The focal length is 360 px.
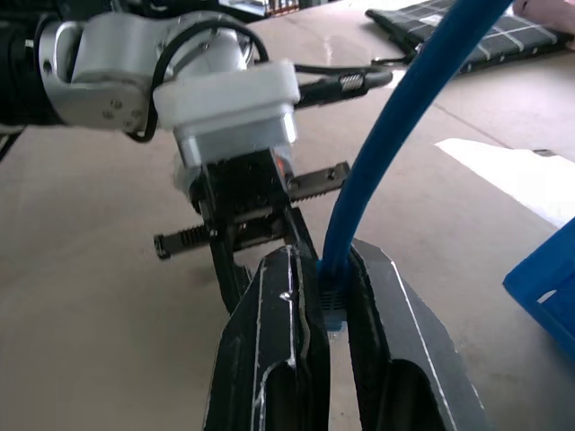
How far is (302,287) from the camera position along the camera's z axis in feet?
0.233

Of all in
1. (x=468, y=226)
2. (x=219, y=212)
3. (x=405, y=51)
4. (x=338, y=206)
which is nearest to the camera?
(x=338, y=206)

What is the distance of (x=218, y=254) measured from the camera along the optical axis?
16.7 cm

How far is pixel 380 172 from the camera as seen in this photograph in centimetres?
6.6

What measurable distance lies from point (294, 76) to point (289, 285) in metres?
0.087

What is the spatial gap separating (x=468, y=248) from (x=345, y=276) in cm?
16.4

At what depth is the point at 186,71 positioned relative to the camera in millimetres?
193

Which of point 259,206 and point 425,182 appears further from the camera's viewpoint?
point 425,182

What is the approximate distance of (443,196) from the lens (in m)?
0.252

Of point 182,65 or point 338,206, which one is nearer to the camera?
point 338,206

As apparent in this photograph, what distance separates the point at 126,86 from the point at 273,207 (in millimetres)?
114

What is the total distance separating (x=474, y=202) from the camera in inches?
9.58

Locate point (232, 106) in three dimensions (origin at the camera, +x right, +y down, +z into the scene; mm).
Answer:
(-18, -39, 125)

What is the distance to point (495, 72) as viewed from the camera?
39.3cm

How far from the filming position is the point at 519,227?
221 millimetres

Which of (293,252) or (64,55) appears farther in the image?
(64,55)

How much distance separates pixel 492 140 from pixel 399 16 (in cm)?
28.5

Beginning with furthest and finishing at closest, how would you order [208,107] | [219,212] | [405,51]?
1. [405,51]
2. [219,212]
3. [208,107]

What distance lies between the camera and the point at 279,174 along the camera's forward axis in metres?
0.168

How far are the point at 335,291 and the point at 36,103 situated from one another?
218 millimetres

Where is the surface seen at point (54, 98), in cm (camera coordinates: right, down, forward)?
(-13.3, -6.9, 20.4)

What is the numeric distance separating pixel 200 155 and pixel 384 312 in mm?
96

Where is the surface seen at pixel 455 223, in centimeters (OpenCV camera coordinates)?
(11.3, 0.5, 23.1)
